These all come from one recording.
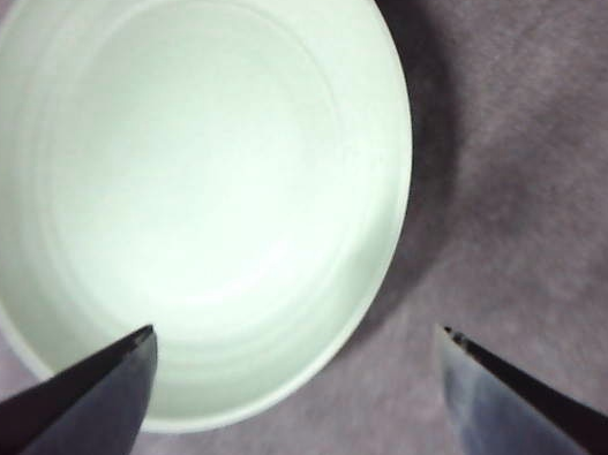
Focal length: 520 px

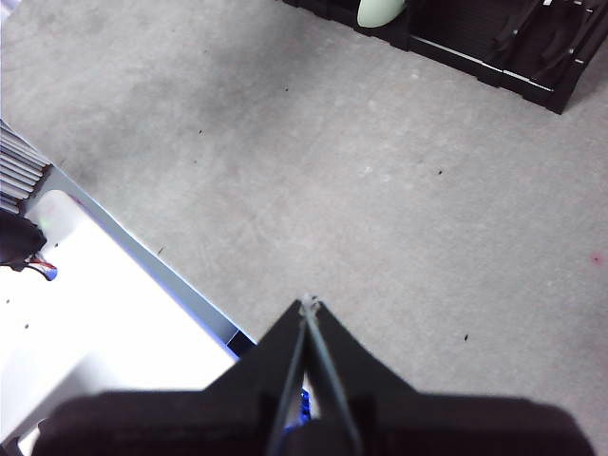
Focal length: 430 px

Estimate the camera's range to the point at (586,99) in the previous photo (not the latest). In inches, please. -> 6.8
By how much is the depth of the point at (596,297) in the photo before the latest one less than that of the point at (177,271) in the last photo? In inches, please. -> 12.8
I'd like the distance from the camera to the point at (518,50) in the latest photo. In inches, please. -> 17.7
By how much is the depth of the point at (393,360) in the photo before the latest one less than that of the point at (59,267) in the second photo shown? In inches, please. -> 13.6
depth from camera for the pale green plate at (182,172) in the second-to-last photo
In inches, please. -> 8.9
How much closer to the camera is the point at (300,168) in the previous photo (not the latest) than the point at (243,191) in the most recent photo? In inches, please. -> 11.7
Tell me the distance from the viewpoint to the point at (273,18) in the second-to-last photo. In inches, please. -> 8.0
